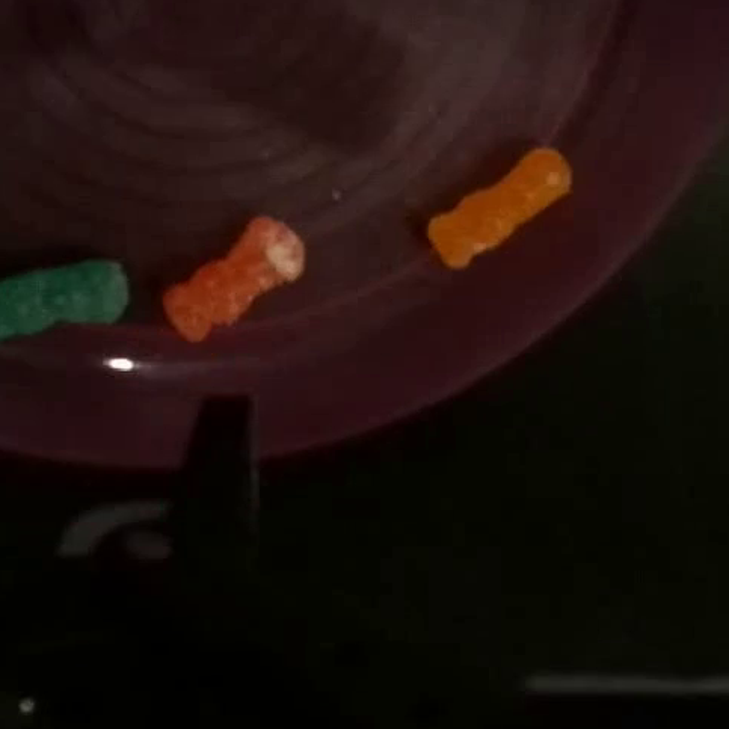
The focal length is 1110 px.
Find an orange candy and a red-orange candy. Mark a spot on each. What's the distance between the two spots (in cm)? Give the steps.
Orange candy: at (498, 206), depth ≈ 21.1 cm
Red-orange candy: at (234, 278), depth ≈ 20.9 cm
Difference in the image plane ≈ 5.2 cm
Depth difference = 21.1 - 20.9 = 0.2 cm
Distance = √(difference in the image plane² + depth difference²) = √(5.2² + 0.2²) = 5.2 cm
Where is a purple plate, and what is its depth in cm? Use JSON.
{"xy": [696, 123], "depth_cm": 20.9}
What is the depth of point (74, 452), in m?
0.206
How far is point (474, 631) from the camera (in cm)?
30.7
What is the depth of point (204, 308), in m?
0.211
